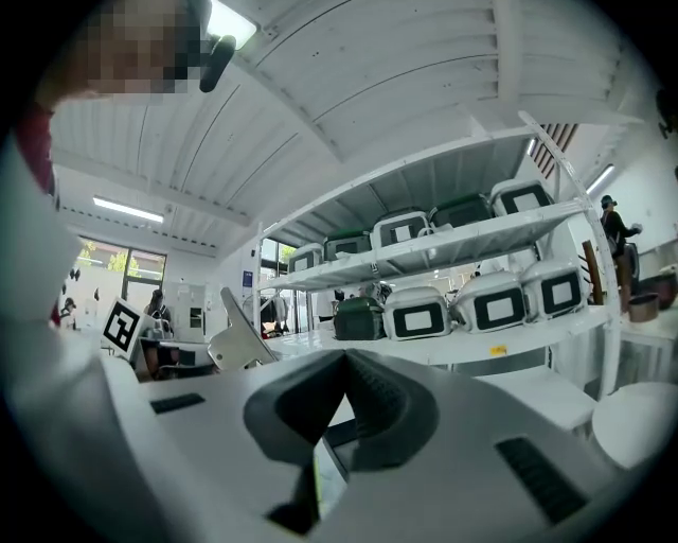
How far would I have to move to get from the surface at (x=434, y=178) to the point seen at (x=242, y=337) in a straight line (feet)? 3.5 feet
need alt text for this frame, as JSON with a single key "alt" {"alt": "Fisheye view past a gripper toward white metal shelves holding rows of white and dark green cases, with people in the background"}
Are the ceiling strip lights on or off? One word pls On
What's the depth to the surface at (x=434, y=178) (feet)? 2.5 feet
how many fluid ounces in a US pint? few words 16 US fluid ounces
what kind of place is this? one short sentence It's a bright indoor workspace with a white corrugated ceiling and metal shelving.
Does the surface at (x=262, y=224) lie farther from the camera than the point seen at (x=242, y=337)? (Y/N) Y
